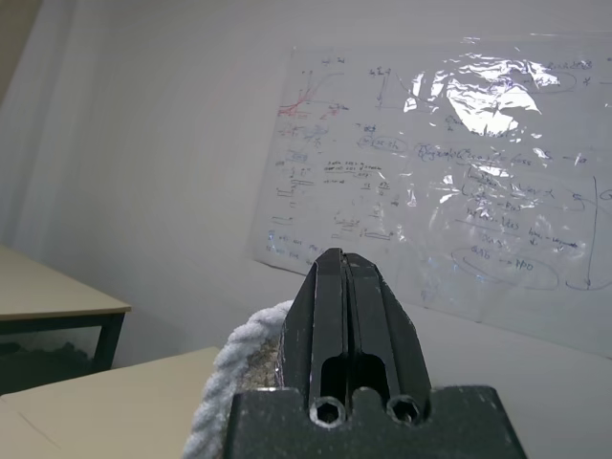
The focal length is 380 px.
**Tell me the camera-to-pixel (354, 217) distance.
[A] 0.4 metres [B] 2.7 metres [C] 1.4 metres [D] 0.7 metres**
[C] 1.4 metres

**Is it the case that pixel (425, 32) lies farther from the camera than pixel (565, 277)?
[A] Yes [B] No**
[A] Yes

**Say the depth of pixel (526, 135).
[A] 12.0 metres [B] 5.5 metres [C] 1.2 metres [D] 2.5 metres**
[C] 1.2 metres

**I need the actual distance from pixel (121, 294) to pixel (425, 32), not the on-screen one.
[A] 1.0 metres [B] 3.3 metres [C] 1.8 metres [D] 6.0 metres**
[C] 1.8 metres

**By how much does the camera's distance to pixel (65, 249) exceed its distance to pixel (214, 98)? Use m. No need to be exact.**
0.3 metres

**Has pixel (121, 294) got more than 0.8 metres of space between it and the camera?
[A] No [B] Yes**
[B] Yes

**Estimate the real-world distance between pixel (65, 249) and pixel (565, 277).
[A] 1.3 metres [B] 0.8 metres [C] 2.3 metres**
[C] 2.3 metres

